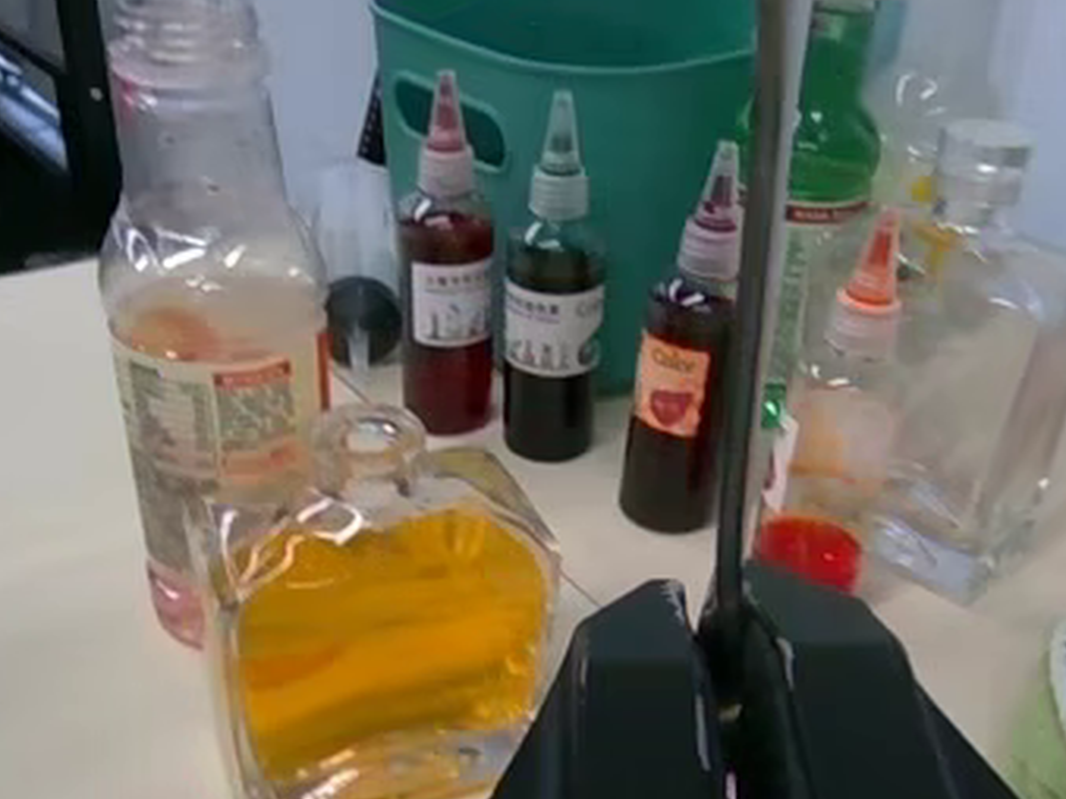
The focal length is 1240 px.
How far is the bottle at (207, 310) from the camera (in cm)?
35.3
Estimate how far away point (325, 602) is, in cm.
32.3
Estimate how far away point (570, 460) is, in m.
0.529
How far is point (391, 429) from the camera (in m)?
0.328
